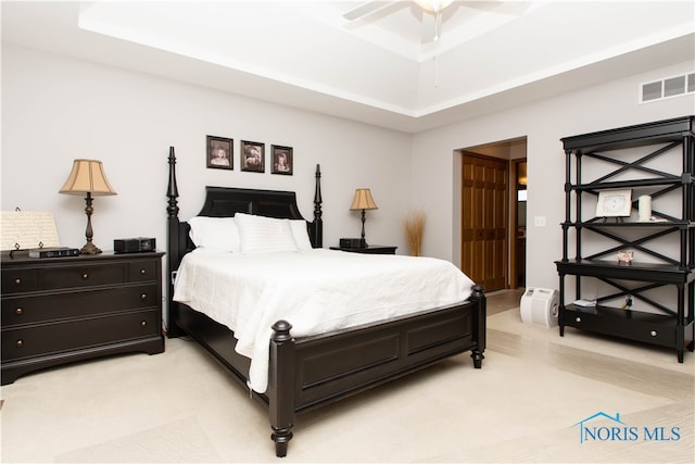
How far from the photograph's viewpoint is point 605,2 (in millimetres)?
3061

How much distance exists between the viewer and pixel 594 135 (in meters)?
3.62

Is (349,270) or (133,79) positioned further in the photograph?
(133,79)

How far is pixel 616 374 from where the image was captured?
9.14 ft

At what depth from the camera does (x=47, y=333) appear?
2.79m

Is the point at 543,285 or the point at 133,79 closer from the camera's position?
the point at 133,79

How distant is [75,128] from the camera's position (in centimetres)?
335

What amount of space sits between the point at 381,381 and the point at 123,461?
138cm

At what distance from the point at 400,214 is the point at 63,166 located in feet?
13.9

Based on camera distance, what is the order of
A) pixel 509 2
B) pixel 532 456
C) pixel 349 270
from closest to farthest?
pixel 532 456 → pixel 349 270 → pixel 509 2

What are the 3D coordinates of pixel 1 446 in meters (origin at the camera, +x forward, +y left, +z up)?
(1.89, 1.73, -1.07)

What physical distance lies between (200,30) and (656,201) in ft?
14.6

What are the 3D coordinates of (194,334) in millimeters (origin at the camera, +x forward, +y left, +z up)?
(3189, 1289, -862)

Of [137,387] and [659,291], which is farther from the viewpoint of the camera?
[659,291]

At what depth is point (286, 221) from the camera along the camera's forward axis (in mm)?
4168

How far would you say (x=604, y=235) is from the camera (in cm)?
392

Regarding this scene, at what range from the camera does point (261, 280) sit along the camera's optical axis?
2.11 meters

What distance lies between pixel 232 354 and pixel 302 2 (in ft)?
9.75

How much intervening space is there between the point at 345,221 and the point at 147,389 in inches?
129

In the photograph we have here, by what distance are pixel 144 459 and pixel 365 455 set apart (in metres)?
1.05

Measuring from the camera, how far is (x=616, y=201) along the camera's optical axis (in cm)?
368

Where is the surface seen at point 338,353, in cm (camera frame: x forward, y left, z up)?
(211, 5, -68)

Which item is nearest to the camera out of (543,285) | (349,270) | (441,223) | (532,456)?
(532,456)
